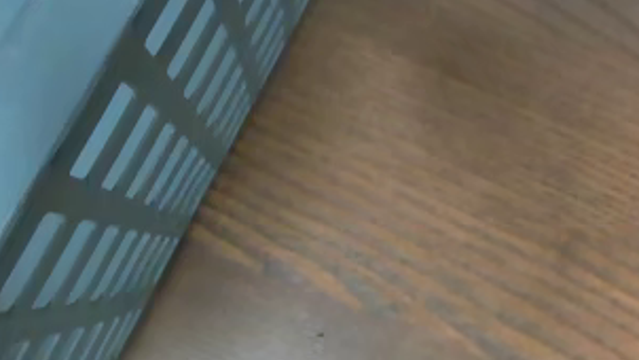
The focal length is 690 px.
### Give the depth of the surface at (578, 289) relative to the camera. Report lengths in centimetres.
About 36.6 cm.

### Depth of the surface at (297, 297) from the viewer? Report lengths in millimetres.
About 371 mm.

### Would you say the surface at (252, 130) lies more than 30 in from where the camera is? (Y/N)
N.

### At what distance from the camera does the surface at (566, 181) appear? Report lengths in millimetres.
About 375 mm.

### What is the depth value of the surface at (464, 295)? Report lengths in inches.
About 14.5 in.

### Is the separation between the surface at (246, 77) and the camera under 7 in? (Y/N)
N.

